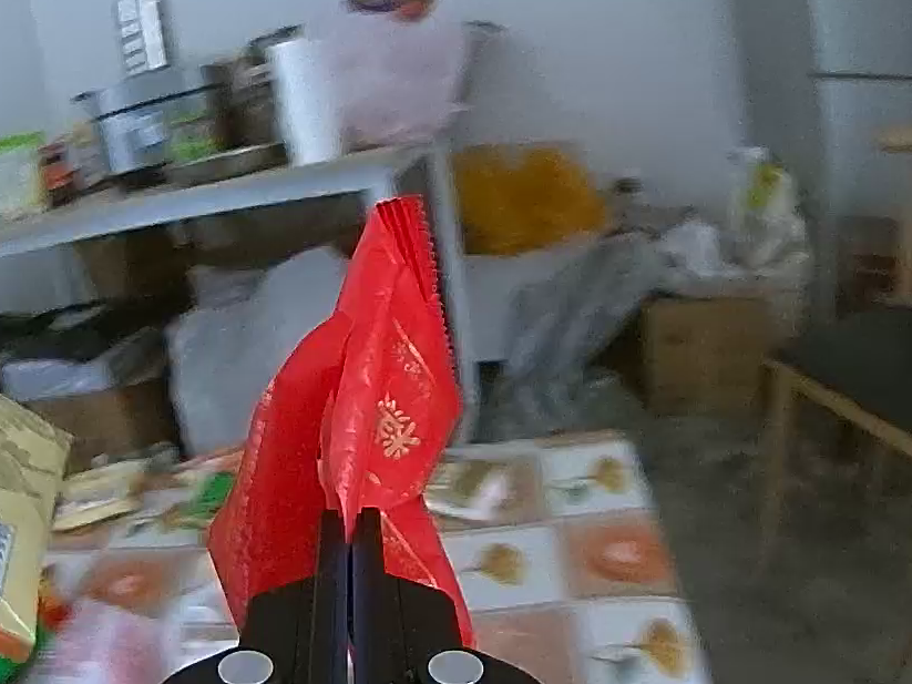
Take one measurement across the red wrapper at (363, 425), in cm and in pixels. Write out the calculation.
Real size: about 4.0 cm
Endpoints: (250, 432), (459, 420)
Size in the image = sqrt((459 - 250)^2 + (432 - 420)^2) = 209 px
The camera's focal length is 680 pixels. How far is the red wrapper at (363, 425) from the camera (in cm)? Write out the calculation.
Distance from the camera = focal length * real size / size in the image = 680 * 4.0 / 209 = 13.0 cm
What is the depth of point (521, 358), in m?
1.56
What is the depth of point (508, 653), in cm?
39.8
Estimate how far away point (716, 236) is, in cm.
140.5
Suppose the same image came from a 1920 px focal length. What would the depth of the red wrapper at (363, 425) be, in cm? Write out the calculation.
Distance from the camera = focal length * real size / size in the image = 1920 * 4.0 / 209 = 36.7 cm
